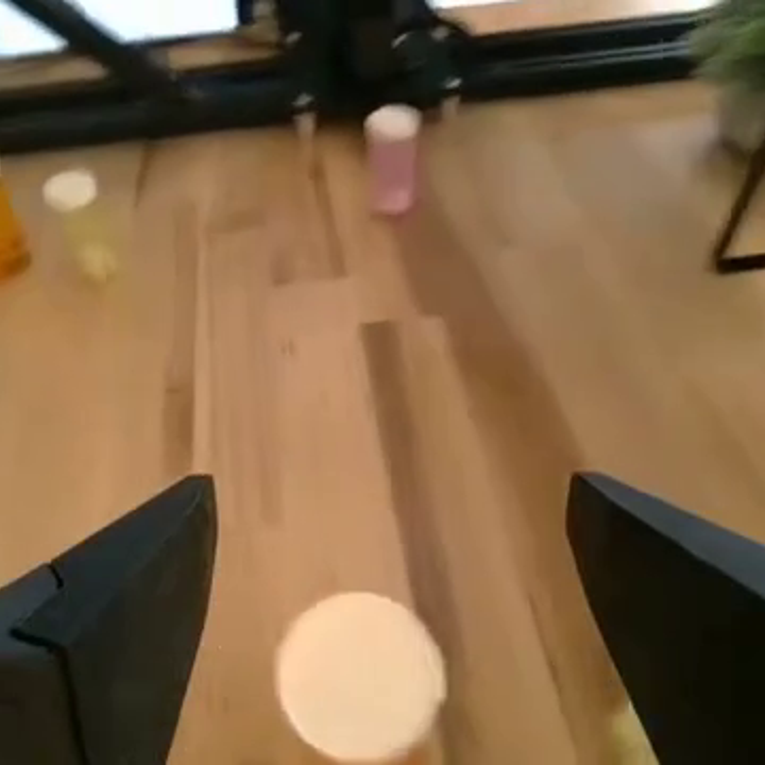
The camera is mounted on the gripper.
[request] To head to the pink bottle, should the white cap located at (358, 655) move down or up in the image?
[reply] up
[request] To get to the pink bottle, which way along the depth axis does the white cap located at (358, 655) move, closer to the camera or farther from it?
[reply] farther
